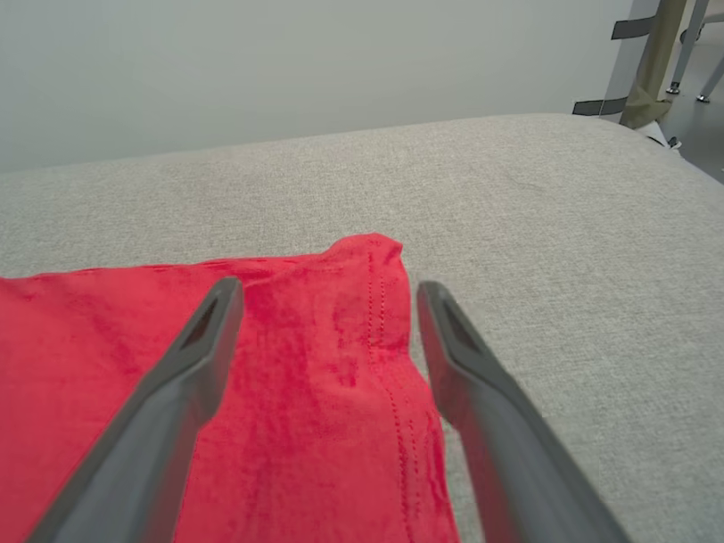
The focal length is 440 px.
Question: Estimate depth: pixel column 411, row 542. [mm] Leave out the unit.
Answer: 138

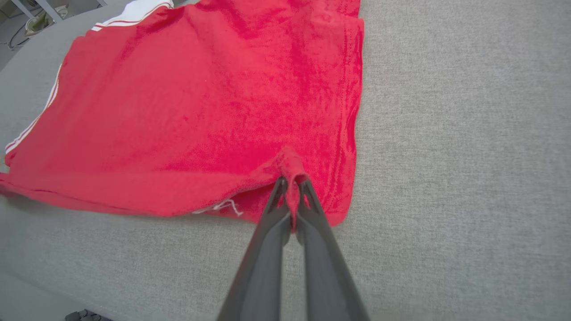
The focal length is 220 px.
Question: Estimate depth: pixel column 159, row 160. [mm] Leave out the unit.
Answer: 206

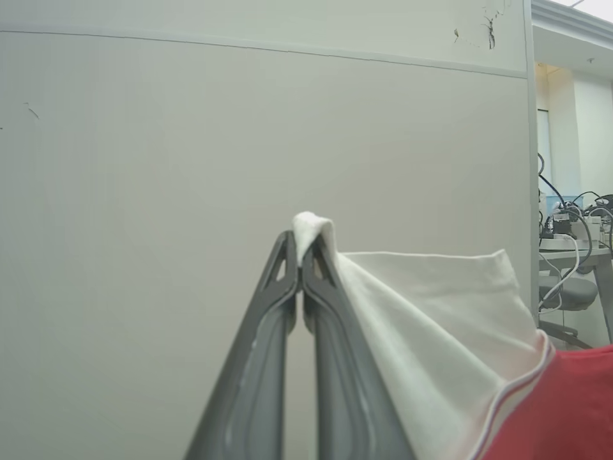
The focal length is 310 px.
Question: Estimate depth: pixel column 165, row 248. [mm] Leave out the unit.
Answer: 568

